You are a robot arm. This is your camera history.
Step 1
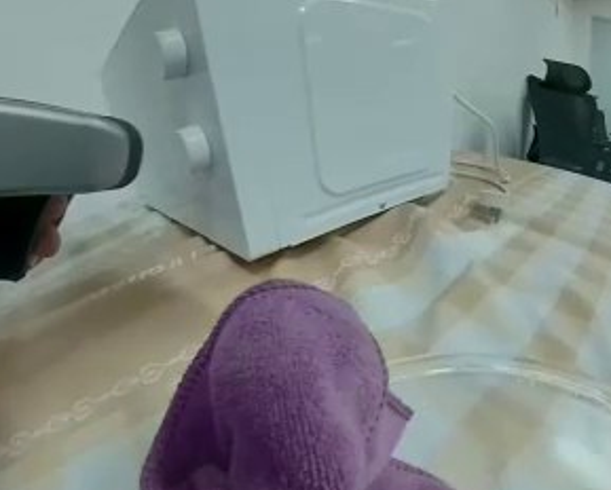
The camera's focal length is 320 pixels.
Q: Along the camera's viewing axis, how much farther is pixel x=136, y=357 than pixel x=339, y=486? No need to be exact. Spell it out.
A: One hundred thirty-eight millimetres.
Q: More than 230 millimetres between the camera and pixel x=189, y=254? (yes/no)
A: Yes.
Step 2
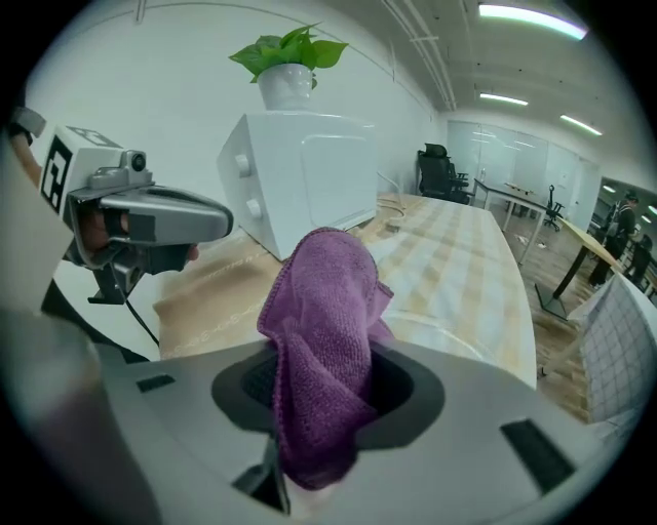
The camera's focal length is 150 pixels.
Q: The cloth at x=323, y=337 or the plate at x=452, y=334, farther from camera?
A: The plate.
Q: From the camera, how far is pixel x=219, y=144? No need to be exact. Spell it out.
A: Six hundred two millimetres.
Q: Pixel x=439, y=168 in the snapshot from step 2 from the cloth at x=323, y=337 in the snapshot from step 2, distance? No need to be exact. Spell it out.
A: Two thousand two hundred forty-two millimetres.
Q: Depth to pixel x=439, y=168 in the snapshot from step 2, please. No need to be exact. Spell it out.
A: One thousand four hundred fifty-seven millimetres.
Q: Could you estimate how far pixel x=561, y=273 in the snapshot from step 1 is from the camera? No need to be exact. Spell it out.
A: Two hundred forty-six millimetres.
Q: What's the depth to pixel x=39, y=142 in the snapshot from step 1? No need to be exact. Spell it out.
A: Eighty-two millimetres.
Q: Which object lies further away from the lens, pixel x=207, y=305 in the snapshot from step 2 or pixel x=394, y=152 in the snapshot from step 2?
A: Pixel x=394, y=152 in the snapshot from step 2.
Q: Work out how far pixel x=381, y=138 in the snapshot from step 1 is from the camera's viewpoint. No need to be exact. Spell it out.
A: Three hundred twenty millimetres.
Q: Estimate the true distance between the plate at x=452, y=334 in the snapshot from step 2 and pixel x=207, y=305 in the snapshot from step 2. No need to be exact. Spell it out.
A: Three hundred fifty-two millimetres.
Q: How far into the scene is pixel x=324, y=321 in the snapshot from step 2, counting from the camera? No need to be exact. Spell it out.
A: Sixty-nine millimetres.
